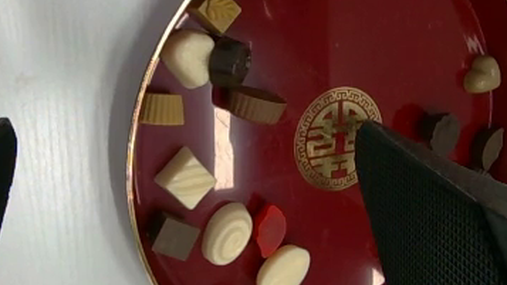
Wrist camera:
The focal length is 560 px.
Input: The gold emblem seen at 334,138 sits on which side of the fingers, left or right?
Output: Right
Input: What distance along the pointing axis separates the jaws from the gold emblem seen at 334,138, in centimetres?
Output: Approximately 11.6 cm
